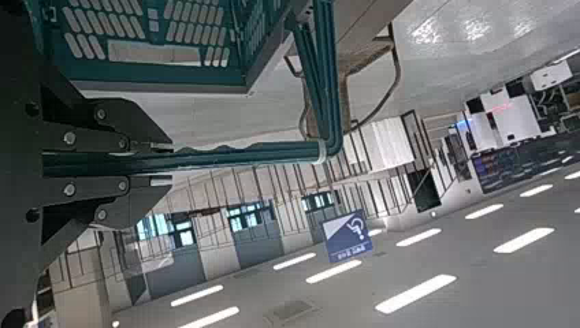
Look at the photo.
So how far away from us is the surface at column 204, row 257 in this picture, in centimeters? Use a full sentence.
The distance between the lens and the surface at column 204, row 257 is 771.9 centimeters.

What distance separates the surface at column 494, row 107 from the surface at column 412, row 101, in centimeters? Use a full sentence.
A string stretched from the surface at column 494, row 107 to the surface at column 412, row 101 would measure 190.4 centimeters.

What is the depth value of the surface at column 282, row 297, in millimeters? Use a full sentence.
The z-distance from the camera to the surface at column 282, row 297 is 5075 millimeters.

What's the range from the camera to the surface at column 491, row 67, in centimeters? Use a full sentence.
The surface at column 491, row 67 is at a depth of 412.1 centimeters.

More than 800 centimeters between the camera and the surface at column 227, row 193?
no

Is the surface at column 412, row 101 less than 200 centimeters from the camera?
no

